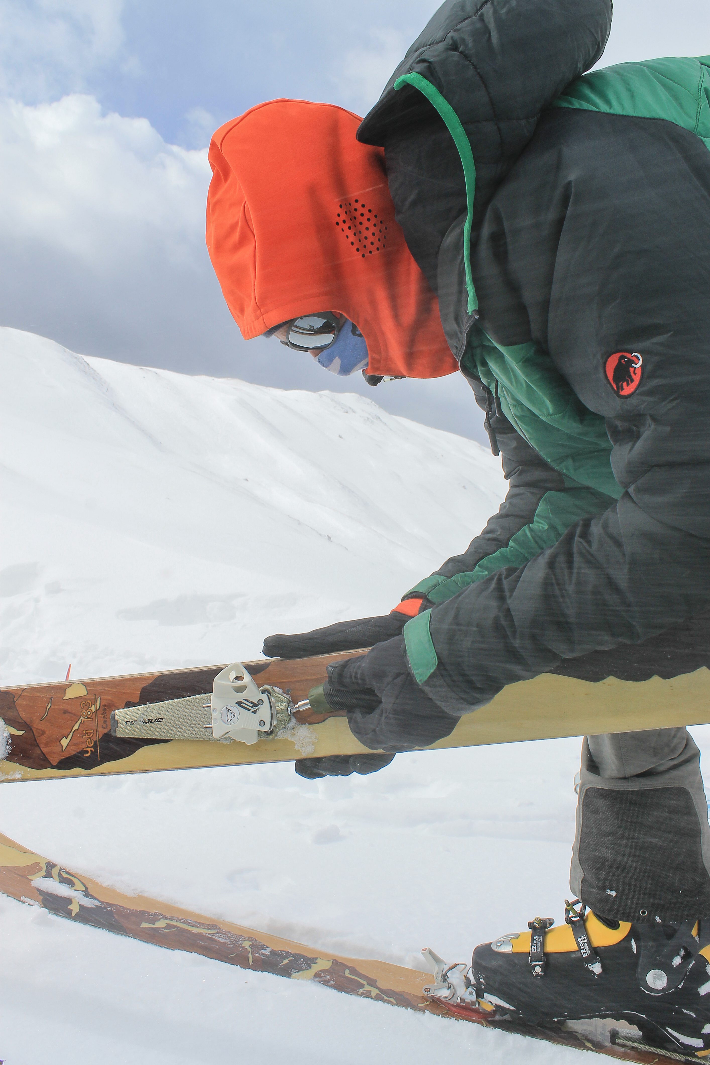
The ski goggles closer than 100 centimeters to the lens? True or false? True
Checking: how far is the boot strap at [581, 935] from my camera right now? In this image, the depth of the boot strap at [581, 935] is roughly 81.0 centimeters.
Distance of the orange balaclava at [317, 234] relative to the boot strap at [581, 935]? Measured in 3D, the distance from the boot strap at [581, 935] to the orange balaclava at [317, 234] is 78.0 centimeters.
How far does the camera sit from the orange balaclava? Measured from the camera, the orange balaclava is 70.7 centimeters away.
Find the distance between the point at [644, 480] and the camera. In this image, the depth of the point at [644, 480] is roughly 52.9 centimeters.
